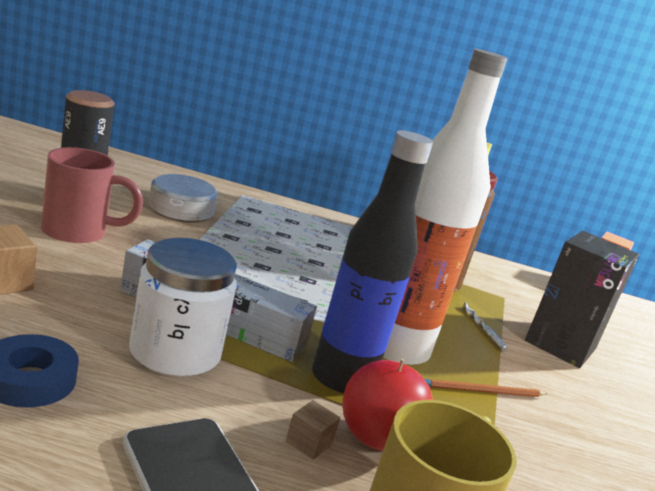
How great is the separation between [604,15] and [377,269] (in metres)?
0.752

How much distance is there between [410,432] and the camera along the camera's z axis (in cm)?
49.8

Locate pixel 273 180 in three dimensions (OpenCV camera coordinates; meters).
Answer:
(-0.098, -0.118, 1.272)

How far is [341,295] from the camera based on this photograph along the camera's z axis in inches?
23.57

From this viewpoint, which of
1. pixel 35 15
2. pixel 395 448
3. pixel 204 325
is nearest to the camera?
pixel 395 448

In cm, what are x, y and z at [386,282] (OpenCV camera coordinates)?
(4.8, 3.1, 58.1)

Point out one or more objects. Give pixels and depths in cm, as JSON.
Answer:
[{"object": "bottle", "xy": [373, 269], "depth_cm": 57.7}, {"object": "mug", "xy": [82, 195], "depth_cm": 74.0}, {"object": "jar", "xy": [182, 307], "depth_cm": 55.2}]

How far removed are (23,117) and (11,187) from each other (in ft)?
1.684

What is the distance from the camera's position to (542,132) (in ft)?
3.845

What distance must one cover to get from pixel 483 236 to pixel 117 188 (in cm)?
64.5

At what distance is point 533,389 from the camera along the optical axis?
0.697 metres

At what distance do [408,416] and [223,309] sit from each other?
17.9 cm

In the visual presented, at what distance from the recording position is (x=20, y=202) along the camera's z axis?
32.23 inches

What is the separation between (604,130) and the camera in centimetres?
115.6

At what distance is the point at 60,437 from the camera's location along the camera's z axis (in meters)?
0.493

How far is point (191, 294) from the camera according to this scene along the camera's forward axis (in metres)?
0.553

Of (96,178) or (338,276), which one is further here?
(96,178)

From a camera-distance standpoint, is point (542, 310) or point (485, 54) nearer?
point (485, 54)
